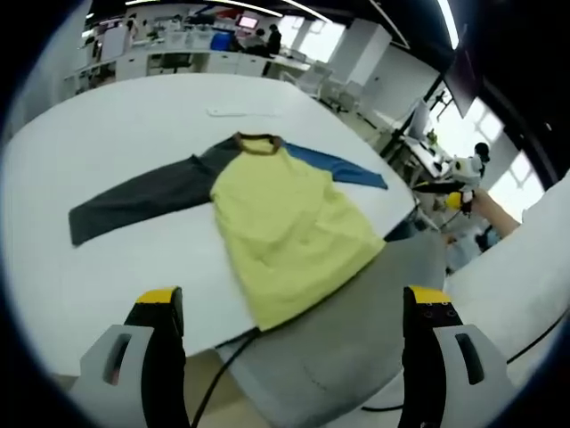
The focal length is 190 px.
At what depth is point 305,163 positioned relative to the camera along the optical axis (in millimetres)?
519

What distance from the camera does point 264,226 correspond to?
0.325 m

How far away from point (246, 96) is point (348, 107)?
10.227 ft

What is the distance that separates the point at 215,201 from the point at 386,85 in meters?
5.165

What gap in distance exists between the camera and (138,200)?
25.9 centimetres

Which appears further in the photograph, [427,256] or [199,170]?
[199,170]

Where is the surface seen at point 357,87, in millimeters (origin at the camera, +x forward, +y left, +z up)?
(3148, -1343, 2509)

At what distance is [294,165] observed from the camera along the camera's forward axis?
49.4 centimetres

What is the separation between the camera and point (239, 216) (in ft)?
1.048

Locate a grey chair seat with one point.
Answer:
(356, 312)

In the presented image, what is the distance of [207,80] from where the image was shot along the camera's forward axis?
0.733 metres

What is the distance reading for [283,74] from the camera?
203.3 cm

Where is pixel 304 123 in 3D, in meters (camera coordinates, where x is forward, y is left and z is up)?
(0.733, -0.049, 0.359)

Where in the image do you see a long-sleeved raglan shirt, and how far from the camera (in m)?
(280, 223), 0.342 m

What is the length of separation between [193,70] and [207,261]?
3.176 m

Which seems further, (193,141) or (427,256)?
(193,141)

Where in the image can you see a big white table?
(107, 116)

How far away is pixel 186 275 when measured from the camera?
236 mm

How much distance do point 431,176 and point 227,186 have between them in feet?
2.821

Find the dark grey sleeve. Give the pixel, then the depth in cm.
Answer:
(138, 196), 26.3 cm

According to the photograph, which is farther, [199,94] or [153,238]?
[199,94]
